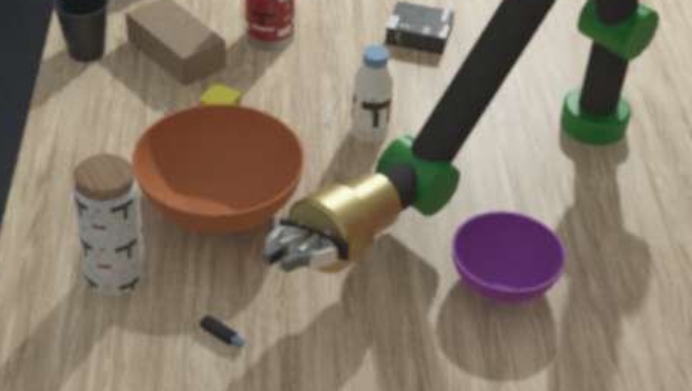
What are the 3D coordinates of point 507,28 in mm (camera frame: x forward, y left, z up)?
(1253, -167, 174)

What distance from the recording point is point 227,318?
1251 mm

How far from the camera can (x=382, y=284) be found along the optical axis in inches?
51.13

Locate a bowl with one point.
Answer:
(507, 256)

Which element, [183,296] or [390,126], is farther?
[390,126]

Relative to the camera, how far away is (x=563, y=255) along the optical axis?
1278 mm

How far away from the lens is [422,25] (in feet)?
5.315

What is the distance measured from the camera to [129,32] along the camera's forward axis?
1593mm

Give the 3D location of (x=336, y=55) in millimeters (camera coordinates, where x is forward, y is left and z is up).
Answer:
(1605, 12, 186)

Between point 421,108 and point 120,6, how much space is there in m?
0.455

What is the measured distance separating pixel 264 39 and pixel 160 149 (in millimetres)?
278

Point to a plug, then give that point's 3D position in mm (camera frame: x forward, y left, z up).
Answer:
(221, 331), at (1223, 126, -139)

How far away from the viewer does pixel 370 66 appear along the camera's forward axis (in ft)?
4.632

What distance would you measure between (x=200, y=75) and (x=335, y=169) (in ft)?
0.790

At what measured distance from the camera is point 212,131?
1.417 metres

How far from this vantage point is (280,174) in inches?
54.67

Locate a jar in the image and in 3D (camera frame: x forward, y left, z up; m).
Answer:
(109, 224), at (1.190, 0.234, -0.029)

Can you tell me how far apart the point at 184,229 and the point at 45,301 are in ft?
0.582
